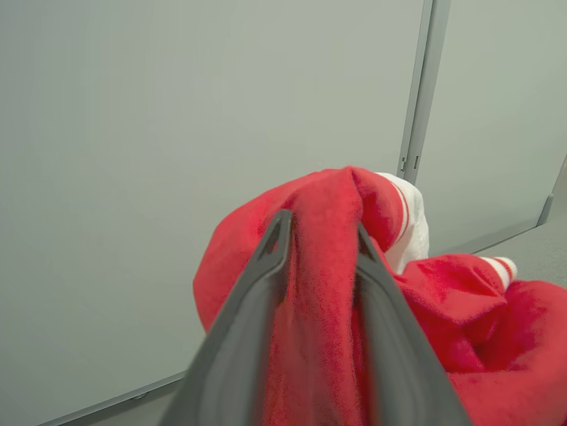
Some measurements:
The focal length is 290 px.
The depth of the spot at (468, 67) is 663 millimeters.
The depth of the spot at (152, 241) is 516 millimeters.
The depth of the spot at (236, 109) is 482 millimeters.
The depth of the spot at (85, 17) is 350 millimeters.
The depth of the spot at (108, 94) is 398 millimeters.
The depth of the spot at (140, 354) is 602 millimeters.
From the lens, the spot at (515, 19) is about 658 millimeters away.
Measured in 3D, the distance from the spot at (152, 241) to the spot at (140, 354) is 259 millimeters.
